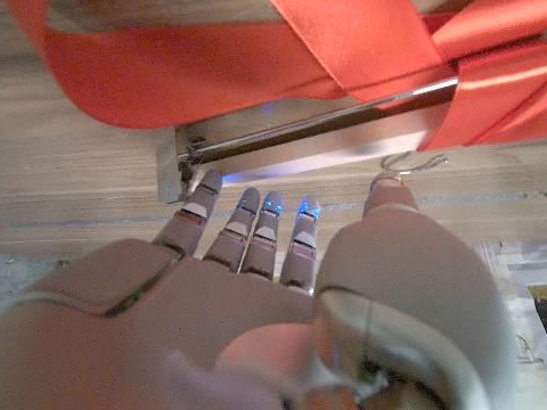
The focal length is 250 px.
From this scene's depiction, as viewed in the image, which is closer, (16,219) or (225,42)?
(225,42)

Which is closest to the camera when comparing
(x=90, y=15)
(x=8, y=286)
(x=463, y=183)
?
(x=90, y=15)

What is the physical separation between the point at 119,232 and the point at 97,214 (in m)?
0.09

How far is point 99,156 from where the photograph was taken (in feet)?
0.72

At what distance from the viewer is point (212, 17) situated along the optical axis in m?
0.11

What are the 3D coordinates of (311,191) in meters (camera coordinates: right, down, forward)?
(0.042, -0.013, 0.274)

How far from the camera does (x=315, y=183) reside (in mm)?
257

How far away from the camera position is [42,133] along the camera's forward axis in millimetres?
194

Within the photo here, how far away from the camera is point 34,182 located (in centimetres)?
26.9

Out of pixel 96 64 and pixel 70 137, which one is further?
pixel 70 137

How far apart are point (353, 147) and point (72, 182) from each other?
0.914 feet

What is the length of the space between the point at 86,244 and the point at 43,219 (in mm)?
161

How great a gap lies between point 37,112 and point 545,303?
789mm

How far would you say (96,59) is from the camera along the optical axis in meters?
0.13

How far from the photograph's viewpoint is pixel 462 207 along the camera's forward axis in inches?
12.16

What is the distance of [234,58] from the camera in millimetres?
127

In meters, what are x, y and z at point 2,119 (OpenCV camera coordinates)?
(-0.181, -0.053, 0.180)

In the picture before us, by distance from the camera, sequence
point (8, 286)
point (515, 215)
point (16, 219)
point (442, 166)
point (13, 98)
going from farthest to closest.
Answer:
1. point (8, 286)
2. point (16, 219)
3. point (515, 215)
4. point (442, 166)
5. point (13, 98)

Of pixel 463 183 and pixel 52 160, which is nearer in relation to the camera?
pixel 52 160

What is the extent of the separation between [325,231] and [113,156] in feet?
1.00

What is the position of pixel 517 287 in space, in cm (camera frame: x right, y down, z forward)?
(49.5, 15.5, 48.6)

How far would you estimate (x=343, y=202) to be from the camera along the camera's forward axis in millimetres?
297

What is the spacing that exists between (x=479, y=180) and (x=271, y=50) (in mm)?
243
